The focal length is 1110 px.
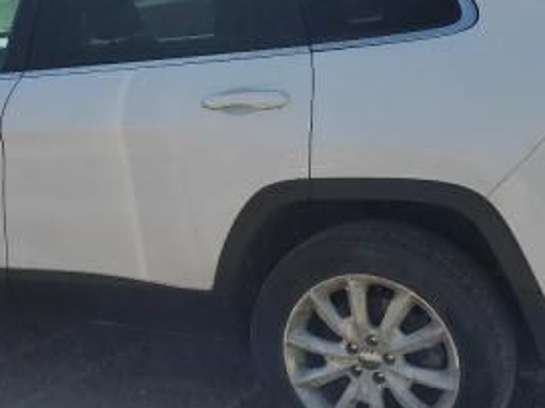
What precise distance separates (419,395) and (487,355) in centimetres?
33

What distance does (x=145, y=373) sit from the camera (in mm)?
4542

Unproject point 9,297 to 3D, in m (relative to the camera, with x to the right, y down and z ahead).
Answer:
(-0.99, 0.35, 4.12)

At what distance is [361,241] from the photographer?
11.3 feet

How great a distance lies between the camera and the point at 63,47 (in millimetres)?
3924

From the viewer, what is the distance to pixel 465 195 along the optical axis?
327 centimetres

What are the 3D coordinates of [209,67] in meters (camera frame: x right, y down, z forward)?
(-0.21, -0.45, 3.61)

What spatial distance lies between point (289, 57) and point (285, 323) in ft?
2.81

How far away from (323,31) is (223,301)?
959mm

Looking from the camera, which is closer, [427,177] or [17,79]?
[427,177]

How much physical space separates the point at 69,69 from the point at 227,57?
636 millimetres

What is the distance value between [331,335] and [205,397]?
0.88 meters

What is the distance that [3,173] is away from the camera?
394 cm

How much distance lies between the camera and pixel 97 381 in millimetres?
4475

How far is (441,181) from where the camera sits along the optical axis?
3.28m

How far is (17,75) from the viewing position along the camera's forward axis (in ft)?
13.0

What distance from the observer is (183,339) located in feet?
16.0

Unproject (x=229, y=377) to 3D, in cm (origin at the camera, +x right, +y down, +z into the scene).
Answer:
(-18, 70, 449)

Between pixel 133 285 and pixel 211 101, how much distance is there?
74 centimetres

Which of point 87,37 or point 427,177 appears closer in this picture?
point 427,177
